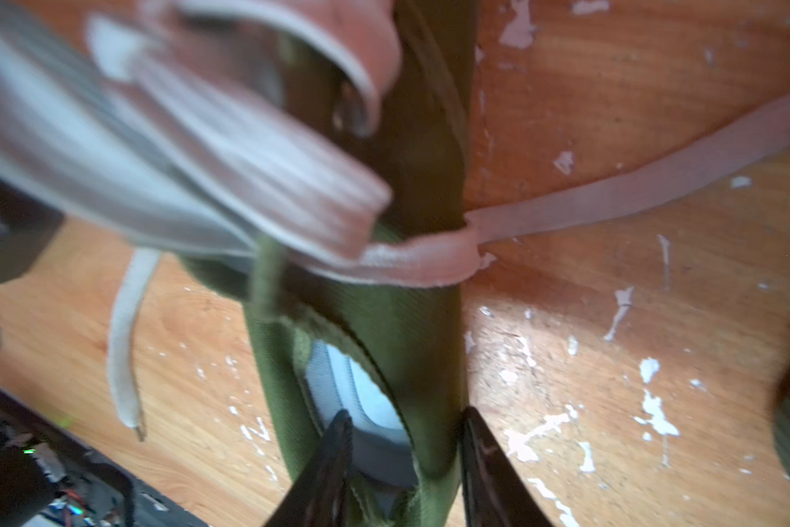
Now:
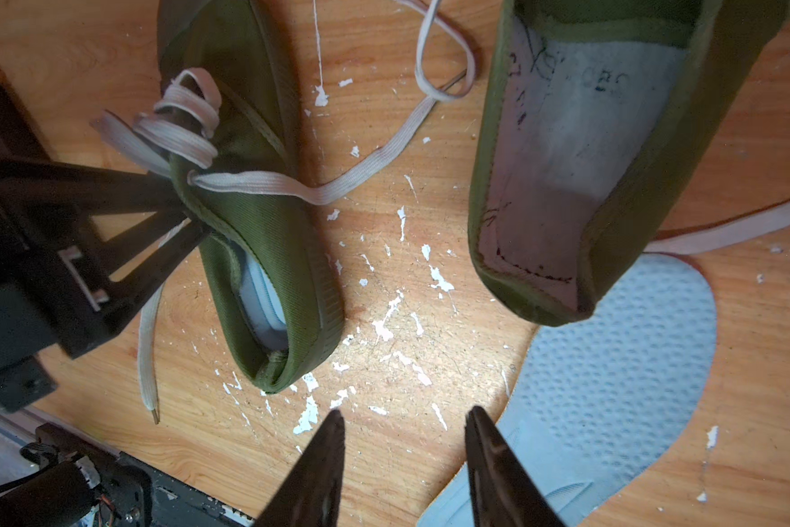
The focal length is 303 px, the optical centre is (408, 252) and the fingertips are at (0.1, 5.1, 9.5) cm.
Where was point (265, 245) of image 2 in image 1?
[405, 363]
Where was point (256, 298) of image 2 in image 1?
[332, 380]
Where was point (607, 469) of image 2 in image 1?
out of view
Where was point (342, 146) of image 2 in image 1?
[539, 144]
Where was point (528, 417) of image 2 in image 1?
out of view
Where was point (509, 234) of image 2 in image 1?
out of view
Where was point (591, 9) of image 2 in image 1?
out of view
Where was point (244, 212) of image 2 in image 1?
[383, 308]
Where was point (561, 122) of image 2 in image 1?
out of view
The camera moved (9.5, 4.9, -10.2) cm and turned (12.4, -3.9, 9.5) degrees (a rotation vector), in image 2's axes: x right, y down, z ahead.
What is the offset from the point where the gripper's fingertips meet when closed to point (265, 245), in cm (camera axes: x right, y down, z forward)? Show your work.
Same point in image 1: (405, 363)
Lens distortion: small
With the camera's turn undone = (405, 363) rotated by (-12.4, 3.9, -9.5) degrees = (453, 443)
Parallax in y = 443 - 245 = 198 px
Pixels from centre = 443 - 252 = 191 px
Depth = (focal length * move down - pixels from centre * move ahead) / parallax = (303 * 4.9 - 191 * (-10.2)) / 198 = (1484.7 - (-1948.2)) / 198 = 3432.9 / 198 = 17.3 cm
Right of the camera = (x - centre x) * depth / focal length = (265 - 408) * 17.3 / 303 = -8.2 cm
Down from the camera = (y - centre y) * depth / focal length = (245 - 252) * 17.3 / 303 = -0.4 cm
From the fingertips = (right, down, depth) - fingertips = (-8.2, -0.4, 17.3) - (0.1, 5.1, 9.5) = (-8.3, -5.5, 7.8) cm
Would the fingertips close on that exact spot? no
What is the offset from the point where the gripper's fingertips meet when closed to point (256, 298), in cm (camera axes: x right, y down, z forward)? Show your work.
Same point in image 1: (332, 380)
Lens distortion: small
With the camera's turn undone = (332, 380) rotated by (-12.4, 3.9, -9.5) degrees = (376, 475)
Parallax in y = 475 - 298 = 177 px
Pixels from centre = 475 - 252 = 223 px
Depth = (focal length * move down - pixels from centre * move ahead) / parallax = (303 * 4.9 - 223 * (-10.2)) / 177 = (1484.7 - (-2274.6)) / 177 = 3759.3 / 177 = 21.2 cm
Right of the camera ~ -10.6 cm
Down from the camera ~ 3.0 cm
From the fingertips = (right, down, depth) - fingertips = (-10.6, 3.0, 21.2) - (0.1, 5.1, 9.5) = (-10.7, -2.1, 11.7) cm
Would the fingertips close on that exact spot? no
